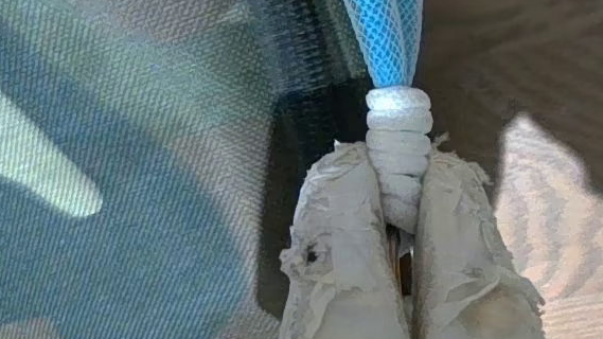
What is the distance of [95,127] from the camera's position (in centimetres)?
13.9

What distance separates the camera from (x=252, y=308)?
0.151 meters

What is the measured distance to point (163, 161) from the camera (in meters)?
0.139

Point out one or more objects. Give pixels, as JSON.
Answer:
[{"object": "small white knot", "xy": [398, 134]}]

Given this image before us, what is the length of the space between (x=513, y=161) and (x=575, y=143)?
1.16 inches

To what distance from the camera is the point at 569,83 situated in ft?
0.989

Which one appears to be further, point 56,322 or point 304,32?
point 56,322

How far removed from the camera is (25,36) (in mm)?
133

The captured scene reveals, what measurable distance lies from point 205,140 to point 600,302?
0.283 metres

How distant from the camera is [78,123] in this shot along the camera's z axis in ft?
0.457

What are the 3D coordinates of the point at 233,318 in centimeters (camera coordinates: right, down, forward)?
(-1.5, 3.4, 15.3)

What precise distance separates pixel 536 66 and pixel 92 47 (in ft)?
0.733

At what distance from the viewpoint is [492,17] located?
29.7cm

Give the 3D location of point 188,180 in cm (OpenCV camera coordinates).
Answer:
(-2.3, 0.2, 14.0)

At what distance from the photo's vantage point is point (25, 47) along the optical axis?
134mm

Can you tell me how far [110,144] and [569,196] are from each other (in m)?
0.249
